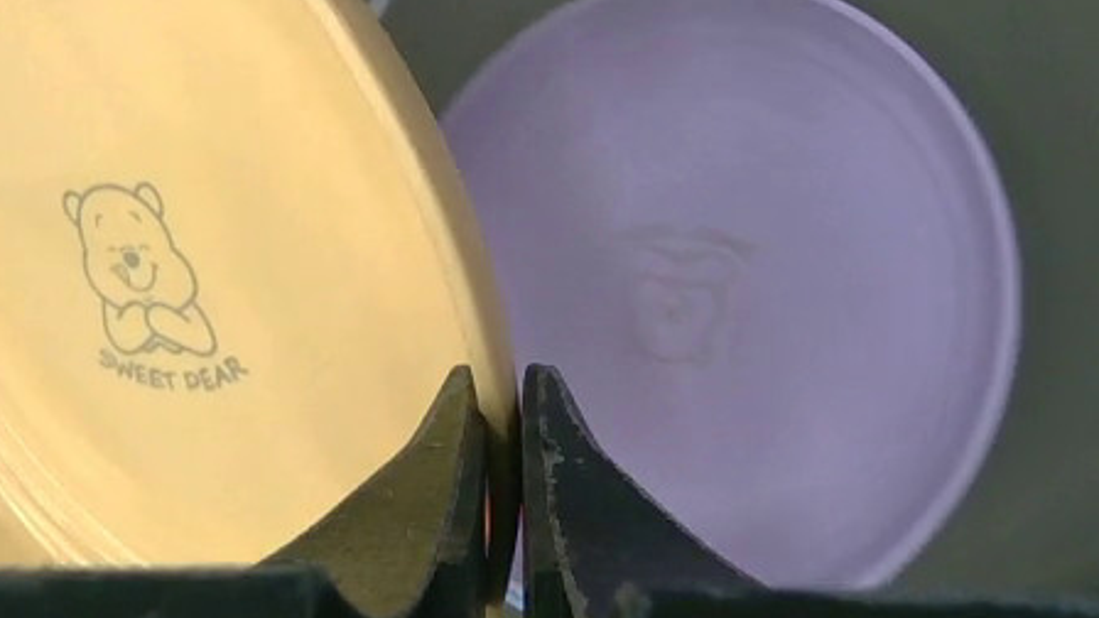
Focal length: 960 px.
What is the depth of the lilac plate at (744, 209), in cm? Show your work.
Real size: about 18.9 cm
Edges: (533, 28), (977, 465)
Size in pixels = sqrt((977 - 533)^2 + (465 - 28)^2) = 623 px
Depth = focal length * real size / size in pixels = 960 * 18.9 / 623 = 29.1 cm
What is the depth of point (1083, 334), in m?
0.264
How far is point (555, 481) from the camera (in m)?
0.097
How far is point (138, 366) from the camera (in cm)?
19.8
